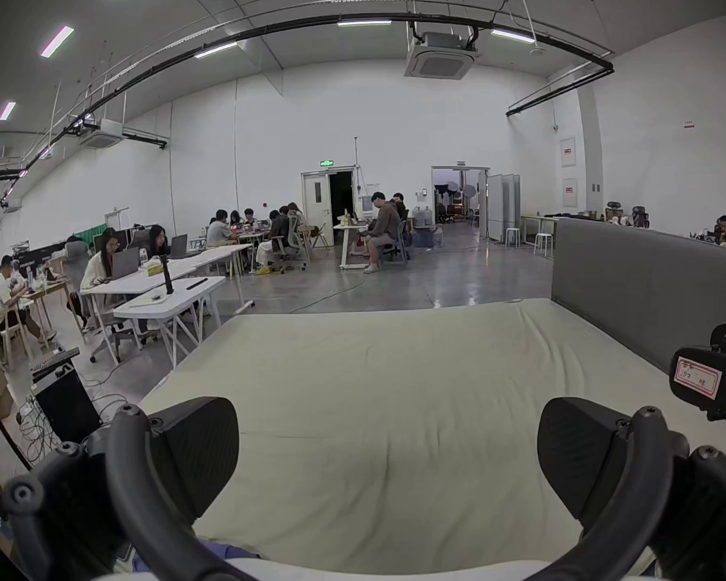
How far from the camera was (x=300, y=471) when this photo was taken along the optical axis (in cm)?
54.6

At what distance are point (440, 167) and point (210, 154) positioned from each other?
6.576 meters

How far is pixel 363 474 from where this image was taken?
0.534 meters

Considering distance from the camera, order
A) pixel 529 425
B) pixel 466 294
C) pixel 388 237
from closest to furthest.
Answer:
pixel 529 425, pixel 466 294, pixel 388 237

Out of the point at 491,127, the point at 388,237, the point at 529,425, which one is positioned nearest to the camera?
the point at 529,425

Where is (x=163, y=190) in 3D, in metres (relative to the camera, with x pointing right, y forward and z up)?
(-6.470, 6.702, 2.989)

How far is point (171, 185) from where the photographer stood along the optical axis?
21.819ft

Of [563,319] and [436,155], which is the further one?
[436,155]

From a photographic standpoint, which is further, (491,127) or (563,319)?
(491,127)

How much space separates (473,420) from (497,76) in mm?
8735

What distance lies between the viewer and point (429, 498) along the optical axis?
44.9cm

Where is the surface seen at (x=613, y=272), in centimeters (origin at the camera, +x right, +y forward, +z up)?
(108.0, 81.7, 5.2)

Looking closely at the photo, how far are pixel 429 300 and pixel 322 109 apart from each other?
602.6 cm

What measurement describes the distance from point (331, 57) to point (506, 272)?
680.8 centimetres

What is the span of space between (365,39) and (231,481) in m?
7.438

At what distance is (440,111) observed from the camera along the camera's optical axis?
19.225 feet

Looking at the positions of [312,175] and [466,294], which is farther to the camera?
[312,175]

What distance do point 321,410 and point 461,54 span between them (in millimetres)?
4226

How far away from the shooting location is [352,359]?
1.025 m

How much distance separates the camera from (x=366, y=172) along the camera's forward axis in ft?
21.206

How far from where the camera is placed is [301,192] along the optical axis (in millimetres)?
6686

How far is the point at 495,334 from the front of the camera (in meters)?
1.080

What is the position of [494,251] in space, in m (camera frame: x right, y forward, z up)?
(2.841, 5.295, 0.810)
